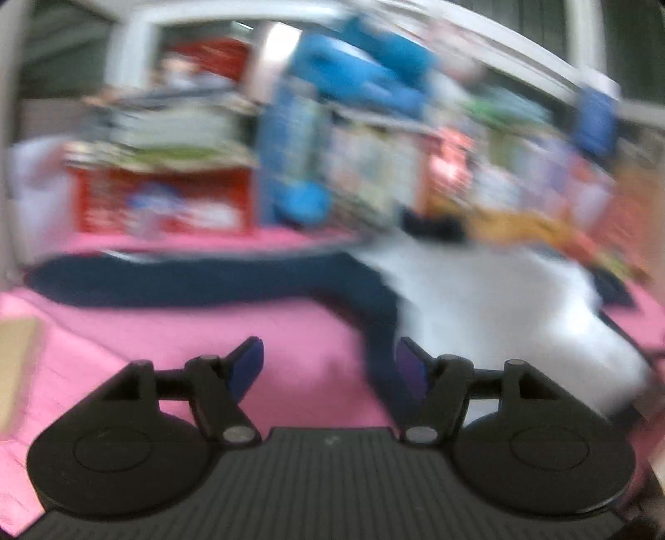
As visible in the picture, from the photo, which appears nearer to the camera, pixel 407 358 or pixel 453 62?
pixel 407 358

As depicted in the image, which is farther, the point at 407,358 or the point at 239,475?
the point at 407,358

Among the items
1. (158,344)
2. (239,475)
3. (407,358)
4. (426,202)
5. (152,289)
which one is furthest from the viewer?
(426,202)

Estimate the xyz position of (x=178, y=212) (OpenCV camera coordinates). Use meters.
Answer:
(-0.271, -0.100, 0.496)

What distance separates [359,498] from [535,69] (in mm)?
1097

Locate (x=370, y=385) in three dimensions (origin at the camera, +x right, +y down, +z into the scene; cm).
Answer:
(2.9, 9.0, 22.9)

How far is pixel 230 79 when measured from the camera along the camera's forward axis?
0.433 m

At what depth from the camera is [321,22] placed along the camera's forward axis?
49.4 centimetres

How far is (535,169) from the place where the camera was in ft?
2.078

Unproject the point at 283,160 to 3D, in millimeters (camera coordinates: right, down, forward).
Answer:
(-85, -190, 520)

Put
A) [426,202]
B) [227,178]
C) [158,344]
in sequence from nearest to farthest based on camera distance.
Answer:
1. [158,344]
2. [227,178]
3. [426,202]

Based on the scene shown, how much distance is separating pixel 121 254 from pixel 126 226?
0.437ft

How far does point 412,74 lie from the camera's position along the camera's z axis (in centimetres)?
52.6

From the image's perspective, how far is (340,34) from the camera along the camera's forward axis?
485 mm

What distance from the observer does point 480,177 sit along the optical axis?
60.9cm

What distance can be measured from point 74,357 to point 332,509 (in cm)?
27.1

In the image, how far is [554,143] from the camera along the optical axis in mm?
623

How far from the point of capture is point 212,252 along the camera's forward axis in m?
0.415

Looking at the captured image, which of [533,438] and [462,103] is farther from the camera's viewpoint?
[462,103]

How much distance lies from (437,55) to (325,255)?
55.4 centimetres

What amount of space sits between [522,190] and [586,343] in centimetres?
49.6

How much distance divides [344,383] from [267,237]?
1.074ft

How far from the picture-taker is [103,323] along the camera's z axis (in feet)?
0.782
